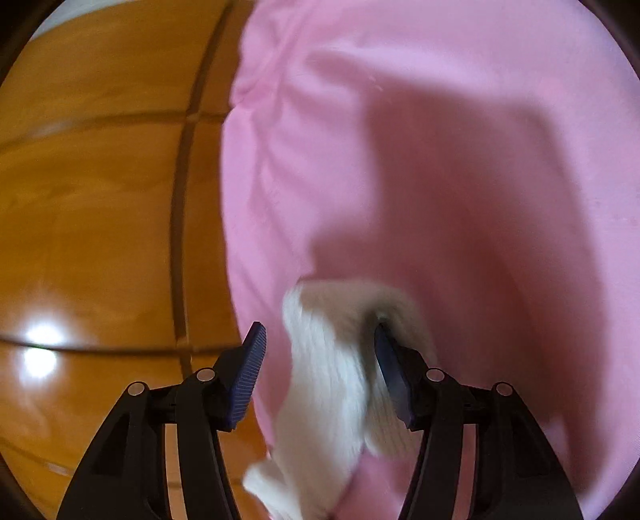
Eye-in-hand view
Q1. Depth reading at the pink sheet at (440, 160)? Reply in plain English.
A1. The pink sheet at (440, 160) sits 9.2 centimetres from the camera.

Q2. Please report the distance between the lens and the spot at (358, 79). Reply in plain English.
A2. From the look of it, the spot at (358, 79) is 11.6 centimetres from the camera.

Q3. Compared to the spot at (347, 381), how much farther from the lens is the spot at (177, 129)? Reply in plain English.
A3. Compared with the spot at (347, 381), the spot at (177, 129) is farther from the lens by 17.1 centimetres.

